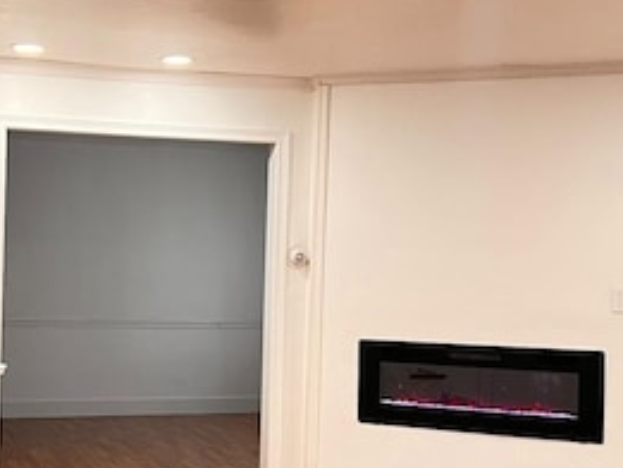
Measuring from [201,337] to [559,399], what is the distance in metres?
4.33

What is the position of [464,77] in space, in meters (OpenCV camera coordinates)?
(0.71, -0.74, 5.12)

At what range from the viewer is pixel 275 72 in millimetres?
5232

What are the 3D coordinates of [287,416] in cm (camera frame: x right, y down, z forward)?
(-13, 95, 541)

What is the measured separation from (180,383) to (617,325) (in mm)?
4606

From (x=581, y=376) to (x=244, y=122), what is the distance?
6.64 feet

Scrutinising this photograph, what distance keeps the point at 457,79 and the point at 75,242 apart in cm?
417

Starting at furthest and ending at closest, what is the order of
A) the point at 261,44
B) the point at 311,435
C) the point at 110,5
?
the point at 311,435 → the point at 261,44 → the point at 110,5

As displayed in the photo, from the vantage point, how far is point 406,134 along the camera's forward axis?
5226mm

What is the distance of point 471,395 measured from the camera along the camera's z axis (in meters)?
5.10

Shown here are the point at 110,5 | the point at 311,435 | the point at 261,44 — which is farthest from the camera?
the point at 311,435

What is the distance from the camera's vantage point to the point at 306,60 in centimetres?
489

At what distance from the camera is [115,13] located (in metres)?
3.92

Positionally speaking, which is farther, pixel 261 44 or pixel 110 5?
pixel 261 44

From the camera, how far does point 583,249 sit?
4.94 m

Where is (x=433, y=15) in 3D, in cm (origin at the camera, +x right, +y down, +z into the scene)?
(43, -80, 394)

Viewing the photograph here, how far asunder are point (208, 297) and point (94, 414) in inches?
54.2

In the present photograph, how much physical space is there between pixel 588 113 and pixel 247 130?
1.62 meters

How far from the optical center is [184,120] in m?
5.29

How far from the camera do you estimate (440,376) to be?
5.13 m

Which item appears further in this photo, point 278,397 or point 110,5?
point 278,397

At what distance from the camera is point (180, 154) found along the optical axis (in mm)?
8641
